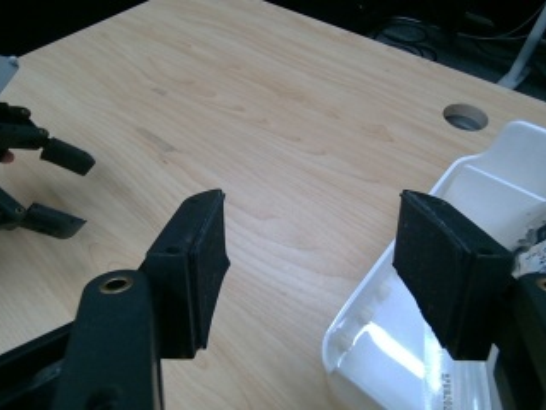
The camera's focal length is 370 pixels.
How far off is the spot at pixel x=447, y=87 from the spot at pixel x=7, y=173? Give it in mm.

Estimated: 507 millimeters.

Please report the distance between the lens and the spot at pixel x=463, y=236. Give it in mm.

76 millimeters from the camera.

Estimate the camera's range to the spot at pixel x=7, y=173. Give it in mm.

Its depth is about 386 millimeters.

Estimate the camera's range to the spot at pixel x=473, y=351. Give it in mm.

Roughly 76 millimeters from the viewpoint.

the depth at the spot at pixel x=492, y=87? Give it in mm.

Maybe 449 millimeters.

